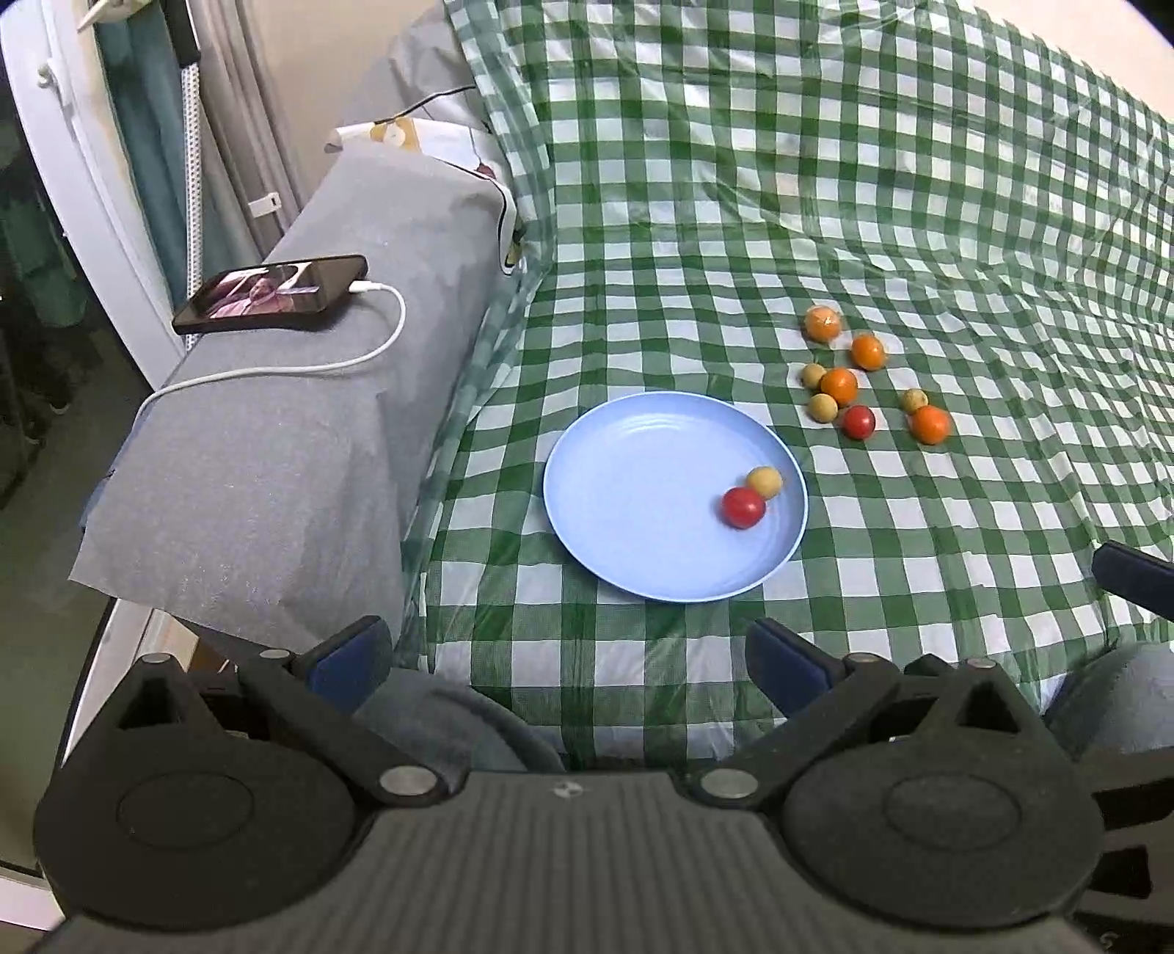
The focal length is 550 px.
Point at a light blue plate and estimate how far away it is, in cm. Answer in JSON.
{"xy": [632, 529], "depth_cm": 39.4}
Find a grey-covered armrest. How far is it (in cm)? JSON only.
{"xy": [294, 441], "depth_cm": 28.3}
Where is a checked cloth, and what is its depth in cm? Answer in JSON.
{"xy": [881, 184], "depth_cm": 57.9}
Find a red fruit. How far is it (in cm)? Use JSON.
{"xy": [743, 507], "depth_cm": 38.2}
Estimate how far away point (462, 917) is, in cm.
3.8
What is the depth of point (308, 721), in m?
0.07
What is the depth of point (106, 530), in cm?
21.7
